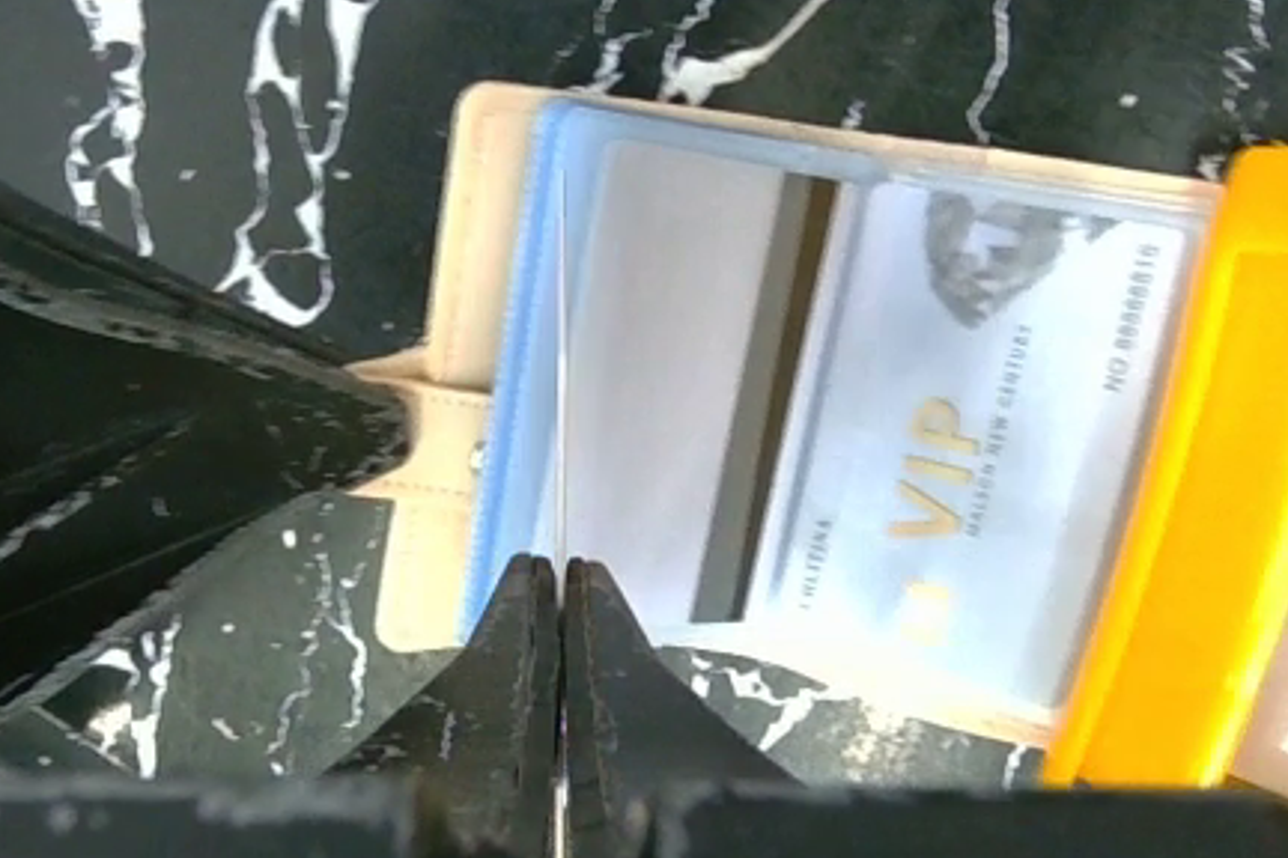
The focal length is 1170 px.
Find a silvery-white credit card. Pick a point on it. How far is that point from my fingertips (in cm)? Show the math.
Where the fingertips would meet: pixel (564, 597), depth ~ 14.9 cm
Silvery-white credit card: pixel (979, 358), depth ~ 20.5 cm
Forward = object depth - fingertip depth = 20.5 - 14.9 = 5.6 cm
Right of the fingertips ~ 7.2 cm
Down from the fingertips ~ -3.4 cm
Distance = sqrt(forward**2 + right**2 + down**2) = sqrt(5.6**2 + 7.2**2 + (-3.4)**2) = 9.7 cm
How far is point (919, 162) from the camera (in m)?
0.21
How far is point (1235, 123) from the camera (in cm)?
19.6
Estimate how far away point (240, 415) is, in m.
0.17
